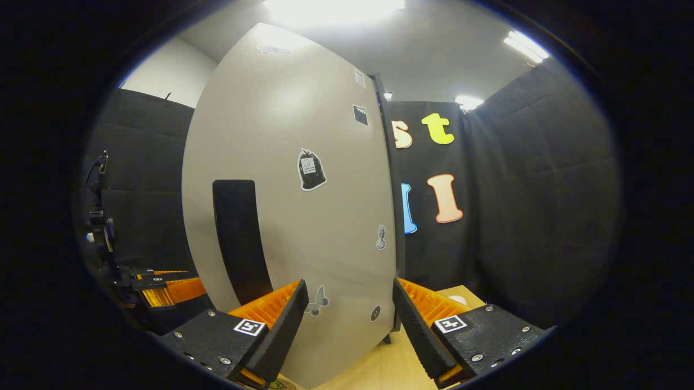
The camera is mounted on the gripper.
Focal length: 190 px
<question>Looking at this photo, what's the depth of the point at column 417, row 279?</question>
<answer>about 80.5 cm</answer>
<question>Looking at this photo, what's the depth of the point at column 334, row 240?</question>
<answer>about 22.4 cm</answer>
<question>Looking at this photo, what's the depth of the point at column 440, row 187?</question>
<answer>about 92.6 cm</answer>
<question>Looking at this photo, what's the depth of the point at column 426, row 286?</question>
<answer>about 78.5 cm</answer>
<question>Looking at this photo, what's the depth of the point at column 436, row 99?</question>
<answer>about 113.8 cm</answer>
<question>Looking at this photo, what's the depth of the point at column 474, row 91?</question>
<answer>about 110.1 cm</answer>
